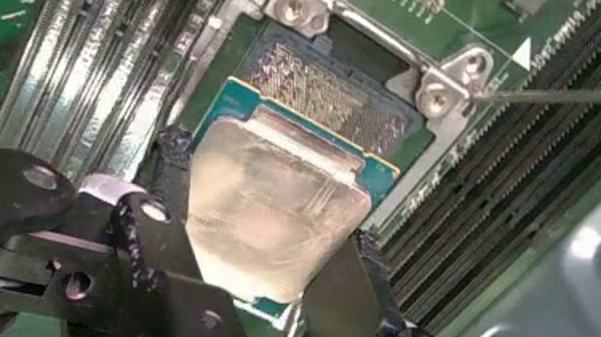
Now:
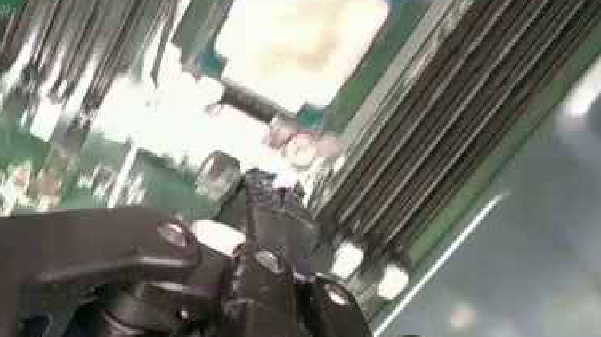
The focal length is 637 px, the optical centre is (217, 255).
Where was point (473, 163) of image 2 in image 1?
[471, 293]
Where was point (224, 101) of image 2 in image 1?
hidden
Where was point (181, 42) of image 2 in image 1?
hidden
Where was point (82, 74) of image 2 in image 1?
hidden
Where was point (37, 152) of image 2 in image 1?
hidden
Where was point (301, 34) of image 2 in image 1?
hidden
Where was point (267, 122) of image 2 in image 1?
hidden
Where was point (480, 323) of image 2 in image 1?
out of view
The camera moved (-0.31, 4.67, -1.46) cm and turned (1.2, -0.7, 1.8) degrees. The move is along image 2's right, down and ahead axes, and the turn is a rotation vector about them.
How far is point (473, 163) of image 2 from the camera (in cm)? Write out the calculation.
In image 1: (471, 293)
Lens distortion: small
Without the rotation = (471, 293) rotated by (-1.2, 0.7, -1.8) degrees = (482, 298)
Disparity in y = 298 - 163 = 135 px
Pixels from centre = 298 - 255 = 43 px
Depth = (focal length × move down - pixels from centre × move ahead) / disparity = (637 × 4.67 - 43 × (-1.46)) / 135 = (2974.79 - (-62.78)) / 135 = 3037.57 / 135 = 22.5 cm
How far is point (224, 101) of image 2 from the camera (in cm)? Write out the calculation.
In image 1: hidden, so can't triangulate
Depth ≈ 20.8 cm
